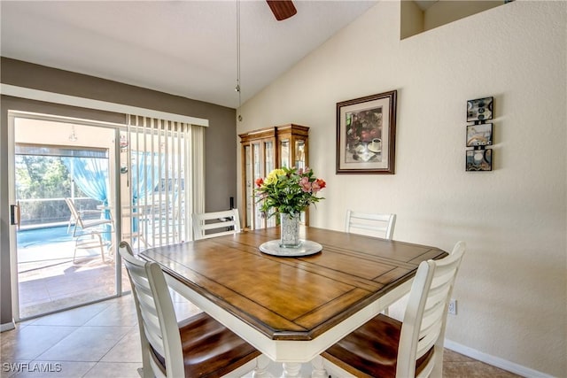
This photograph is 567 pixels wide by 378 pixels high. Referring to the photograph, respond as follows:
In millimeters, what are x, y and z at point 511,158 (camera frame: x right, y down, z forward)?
(1568, -213, 1878)

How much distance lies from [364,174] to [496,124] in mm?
1078

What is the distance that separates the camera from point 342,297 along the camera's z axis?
104 cm

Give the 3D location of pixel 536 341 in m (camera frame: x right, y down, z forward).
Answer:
(1.68, 1.01, 1.81)

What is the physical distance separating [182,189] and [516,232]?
10.8 ft

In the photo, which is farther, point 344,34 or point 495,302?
point 344,34

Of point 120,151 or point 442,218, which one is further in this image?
point 120,151

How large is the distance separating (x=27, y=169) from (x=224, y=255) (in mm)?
2256

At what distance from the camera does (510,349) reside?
1900 mm

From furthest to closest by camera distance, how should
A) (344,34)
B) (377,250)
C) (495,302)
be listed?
(344,34) → (495,302) → (377,250)

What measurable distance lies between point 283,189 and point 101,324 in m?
2.21

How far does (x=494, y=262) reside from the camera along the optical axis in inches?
77.9

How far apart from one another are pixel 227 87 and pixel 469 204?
2850 mm

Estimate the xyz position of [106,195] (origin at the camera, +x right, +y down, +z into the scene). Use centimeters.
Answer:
(-193, 7, 299)

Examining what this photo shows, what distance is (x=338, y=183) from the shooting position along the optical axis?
2877mm

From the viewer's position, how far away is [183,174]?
136 inches

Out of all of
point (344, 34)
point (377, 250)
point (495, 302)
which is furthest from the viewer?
point (344, 34)

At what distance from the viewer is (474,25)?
2.01 metres

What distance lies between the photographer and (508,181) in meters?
1.90

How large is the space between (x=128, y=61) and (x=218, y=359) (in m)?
2.68

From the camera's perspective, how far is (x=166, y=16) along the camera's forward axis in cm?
218

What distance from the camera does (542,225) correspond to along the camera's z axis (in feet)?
5.85

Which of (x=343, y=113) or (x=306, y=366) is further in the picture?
(x=343, y=113)
